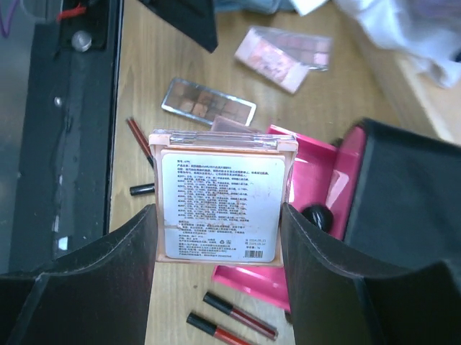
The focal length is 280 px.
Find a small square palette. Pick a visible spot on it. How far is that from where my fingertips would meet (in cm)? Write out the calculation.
Where the fingertips would meet: pixel (220, 211), depth ≈ 14.9 cm
Small square palette: pixel (189, 100), depth ≈ 41.7 cm
Forward = object depth - fingertip depth = 41.7 - 14.9 = 26.8 cm
Right of the fingertips ≈ -5.7 cm
Down from the fingertips ≈ -12.9 cm
Straight-line distance = √(forward² + right² + down²) = √(26.8² + (-5.7)² + (-12.9)²) = 30.3 cm
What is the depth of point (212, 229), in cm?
13.9
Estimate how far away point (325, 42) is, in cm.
43.1
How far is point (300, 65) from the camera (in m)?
0.41
